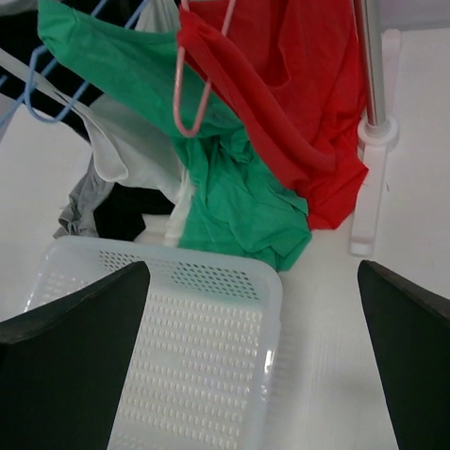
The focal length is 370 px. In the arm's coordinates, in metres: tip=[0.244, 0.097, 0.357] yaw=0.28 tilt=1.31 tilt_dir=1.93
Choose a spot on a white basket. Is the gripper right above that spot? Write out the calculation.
White basket: pixel (198, 383)
Spot straight below the gripper: (332, 351)
Error right in the picture ≈ -0.178 m
Error up in the picture ≈ -0.036 m
Picture right, in the arm's axes = (cos(yaw), sin(yaw)) = (cos(0.28), sin(0.28)) = (0.961, 0.276)
Picture up, in the arm's axes = (-sin(yaw), cos(yaw)) = (-0.276, 0.961)
Move = error right * picture right + error up * picture up = -0.178 * (0.961, 0.276) + (-0.036) * (-0.276, 0.961) = (-0.161, -0.084) m
Target = tip + move = (0.244, 0.097) + (-0.161, -0.084) = (0.083, 0.013) m
Length of the move = sqrt((-0.161)^2 + (-0.084)^2) = 0.182 m
Lined up (within 0.02 m)? 0.182 >= 0.02, so no
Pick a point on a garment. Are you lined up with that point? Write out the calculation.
Garment: pixel (290, 79)
Spot straight below the gripper: (332, 351)
Error right in the picture ≈ -0.009 m
Error up in the picture ≈ 0.287 m
Picture right, in the arm's axes = (cos(yaw), sin(yaw)) = (cos(0.28), sin(0.28)) = (0.961, 0.276)
Picture up, in the arm's axes = (-sin(yaw), cos(yaw)) = (-0.276, 0.961)
Move = error right * picture right + error up * picture up = -0.009 * (0.961, 0.276) + 0.287 * (-0.276, 0.961) = (-0.088, 0.273) m
Target = tip + move = (0.244, 0.097) + (-0.088, 0.273) = (0.156, 0.370) m
Length of the move = sqrt((-0.088)^2 + 0.273^2) = 0.287 m
Lined up (within 0.02 m)? 0.287 >= 0.02, so no
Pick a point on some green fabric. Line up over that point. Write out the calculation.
Green fabric: pixel (244, 214)
Spot straight below the gripper: (332, 351)
Error right in the picture ≈ -0.100 m
Error up in the picture ≈ 0.178 m
Picture right, in the arm's axes = (cos(yaw), sin(yaw)) = (cos(0.28), sin(0.28)) = (0.961, 0.276)
Picture up, in the arm's axes = (-sin(yaw), cos(yaw)) = (-0.276, 0.961)
Move = error right * picture right + error up * picture up = -0.100 * (0.961, 0.276) + 0.178 * (-0.276, 0.961) = (-0.145, 0.143) m
Target = tip + move = (0.244, 0.097) + (-0.145, 0.143) = (0.099, 0.240) m
Length of the move = sqrt((-0.145)^2 + 0.143^2) = 0.204 m
Lined up before moving (within 0.02 m)? 0.204 >= 0.02, so no
